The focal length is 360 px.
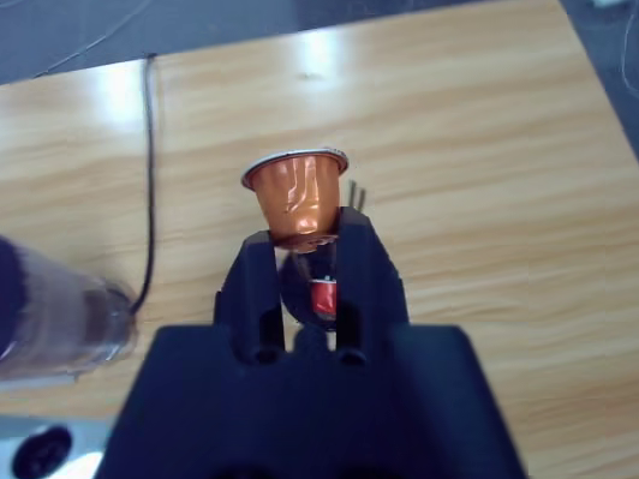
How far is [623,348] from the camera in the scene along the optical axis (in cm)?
37.7

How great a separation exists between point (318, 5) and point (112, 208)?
57.42 inches

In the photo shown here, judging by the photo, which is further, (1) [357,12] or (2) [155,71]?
(1) [357,12]

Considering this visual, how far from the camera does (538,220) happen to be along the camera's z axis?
41.9cm

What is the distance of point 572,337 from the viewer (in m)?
0.381

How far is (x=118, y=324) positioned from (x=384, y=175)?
337 millimetres

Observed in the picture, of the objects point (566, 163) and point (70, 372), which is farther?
point (566, 163)

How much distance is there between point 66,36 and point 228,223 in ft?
5.531

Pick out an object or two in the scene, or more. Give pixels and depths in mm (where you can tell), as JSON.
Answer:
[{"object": "cable", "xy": [149, 178]}, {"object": "orange capsule", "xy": [294, 193], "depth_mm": 114}]

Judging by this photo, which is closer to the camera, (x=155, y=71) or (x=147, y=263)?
(x=147, y=263)

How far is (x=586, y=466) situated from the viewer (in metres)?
0.345

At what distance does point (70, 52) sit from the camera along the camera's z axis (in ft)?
4.807

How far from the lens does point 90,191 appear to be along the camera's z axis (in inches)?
17.19

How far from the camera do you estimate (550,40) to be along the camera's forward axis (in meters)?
0.489

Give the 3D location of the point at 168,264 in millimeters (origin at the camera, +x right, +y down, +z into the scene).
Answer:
(-175, 29, 408)

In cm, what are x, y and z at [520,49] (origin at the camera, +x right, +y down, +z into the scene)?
(27.0, -25.5, 48.7)

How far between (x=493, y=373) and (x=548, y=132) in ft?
0.989

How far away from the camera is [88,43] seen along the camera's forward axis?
1.475 metres
